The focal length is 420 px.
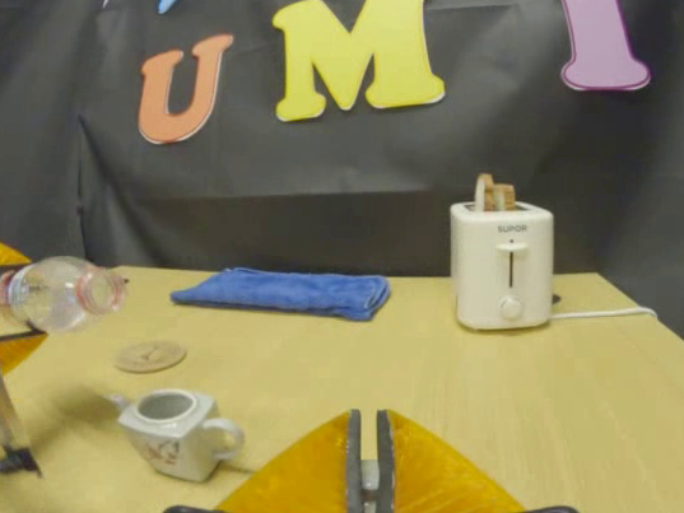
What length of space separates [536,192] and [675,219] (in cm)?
26.2

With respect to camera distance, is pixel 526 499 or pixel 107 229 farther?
pixel 107 229

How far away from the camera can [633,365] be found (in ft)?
1.075

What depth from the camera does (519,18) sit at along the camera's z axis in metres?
0.534

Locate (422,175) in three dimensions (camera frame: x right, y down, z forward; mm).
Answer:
(141, -164, 698)

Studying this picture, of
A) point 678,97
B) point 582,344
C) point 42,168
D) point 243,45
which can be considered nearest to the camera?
point 582,344

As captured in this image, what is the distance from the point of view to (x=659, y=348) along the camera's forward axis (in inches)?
13.68

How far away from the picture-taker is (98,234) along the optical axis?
1098 millimetres

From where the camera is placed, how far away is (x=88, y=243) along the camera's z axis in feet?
3.661

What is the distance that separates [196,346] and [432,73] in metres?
0.632

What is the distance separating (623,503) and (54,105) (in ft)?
5.138

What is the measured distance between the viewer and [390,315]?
582mm

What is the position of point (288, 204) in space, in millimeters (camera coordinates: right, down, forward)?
(-110, -120, 823)

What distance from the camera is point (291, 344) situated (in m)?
0.502

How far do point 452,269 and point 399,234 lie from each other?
16.0cm

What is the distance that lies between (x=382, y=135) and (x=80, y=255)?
3.346ft

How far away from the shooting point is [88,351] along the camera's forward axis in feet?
1.517

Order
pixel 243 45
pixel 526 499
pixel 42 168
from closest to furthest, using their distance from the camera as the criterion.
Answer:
pixel 526 499, pixel 243 45, pixel 42 168

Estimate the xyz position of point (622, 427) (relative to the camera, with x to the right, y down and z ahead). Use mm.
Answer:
(217, 159, 240)

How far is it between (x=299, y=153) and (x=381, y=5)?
1.272 ft

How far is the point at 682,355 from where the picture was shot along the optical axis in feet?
1.039

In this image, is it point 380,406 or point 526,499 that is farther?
point 380,406

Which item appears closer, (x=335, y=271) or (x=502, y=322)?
(x=502, y=322)
